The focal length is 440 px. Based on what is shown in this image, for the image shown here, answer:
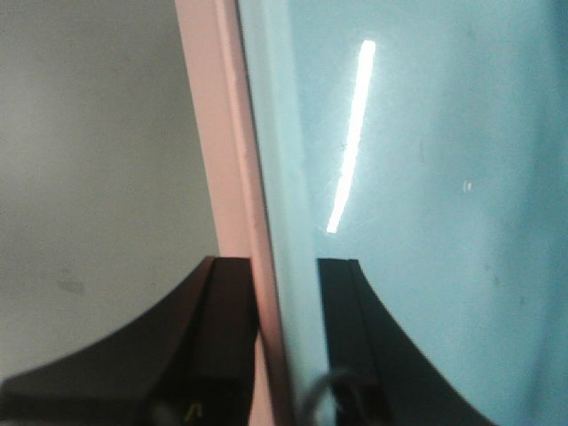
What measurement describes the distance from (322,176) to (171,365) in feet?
0.432

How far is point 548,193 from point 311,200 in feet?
0.446

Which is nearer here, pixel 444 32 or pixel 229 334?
pixel 229 334

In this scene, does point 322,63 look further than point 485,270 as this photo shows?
No

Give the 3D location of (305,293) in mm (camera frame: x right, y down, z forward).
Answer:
(7, 20, 89)

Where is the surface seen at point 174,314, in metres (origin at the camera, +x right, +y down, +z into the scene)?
(-0.020, 0.025, 0.089)

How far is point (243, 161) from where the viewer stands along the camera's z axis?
9.9 centimetres

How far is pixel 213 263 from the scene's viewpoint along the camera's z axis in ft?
0.382

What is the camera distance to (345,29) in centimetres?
17.9

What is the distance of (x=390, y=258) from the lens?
207mm

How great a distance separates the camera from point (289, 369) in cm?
9.0

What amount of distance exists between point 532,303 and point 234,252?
183 mm

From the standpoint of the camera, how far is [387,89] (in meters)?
0.195

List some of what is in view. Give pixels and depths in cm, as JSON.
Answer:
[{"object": "pink box", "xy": [217, 133], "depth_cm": 12.6}, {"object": "blue box", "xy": [426, 177], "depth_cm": 20.5}]

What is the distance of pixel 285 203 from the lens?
0.092m

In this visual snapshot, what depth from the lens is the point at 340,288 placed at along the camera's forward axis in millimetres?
99

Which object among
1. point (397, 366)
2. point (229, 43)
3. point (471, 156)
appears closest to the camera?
point (397, 366)
